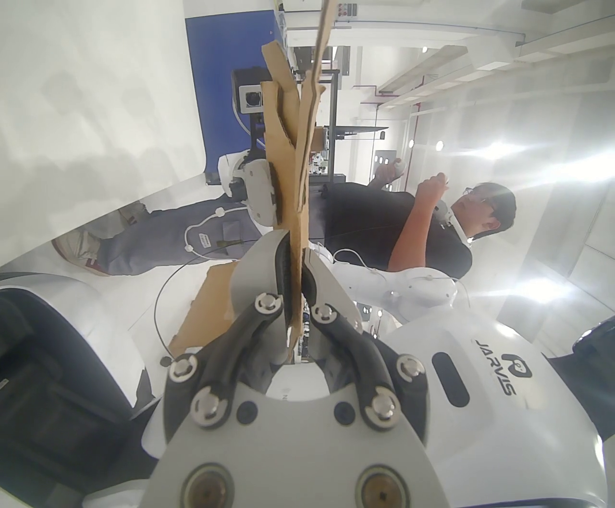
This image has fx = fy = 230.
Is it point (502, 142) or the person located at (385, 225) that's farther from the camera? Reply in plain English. Of the two, point (502, 142) and the person located at (385, 225), the farther is point (502, 142).
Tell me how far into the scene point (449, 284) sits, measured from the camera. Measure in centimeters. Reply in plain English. Point (449, 284) appears at a camera distance of 45.5 cm.
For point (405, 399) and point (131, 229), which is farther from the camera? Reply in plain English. Of point (405, 399) and point (131, 229), the one sitting further away is point (131, 229).
